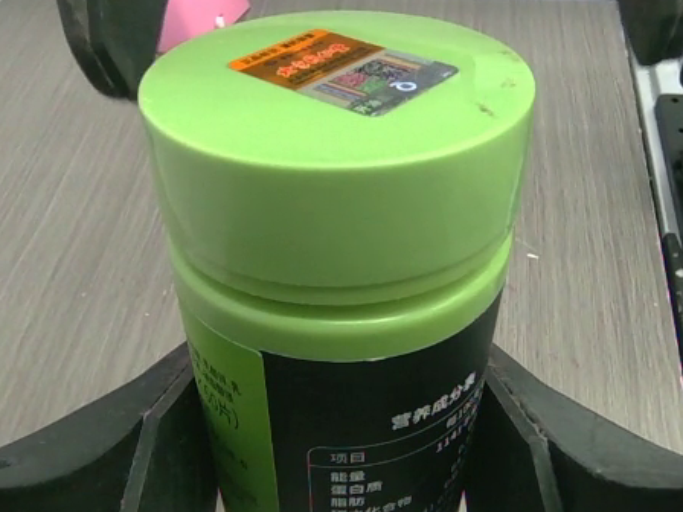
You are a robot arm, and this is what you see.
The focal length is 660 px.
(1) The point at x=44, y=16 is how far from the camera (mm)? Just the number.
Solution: 760
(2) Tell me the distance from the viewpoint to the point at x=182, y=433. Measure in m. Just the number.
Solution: 0.105
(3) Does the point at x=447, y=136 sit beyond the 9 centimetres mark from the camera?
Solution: No
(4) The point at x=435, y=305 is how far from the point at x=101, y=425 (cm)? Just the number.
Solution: 4.8
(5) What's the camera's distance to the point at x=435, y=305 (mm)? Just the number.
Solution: 77
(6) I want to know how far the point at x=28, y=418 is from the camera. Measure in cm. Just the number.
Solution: 44.8
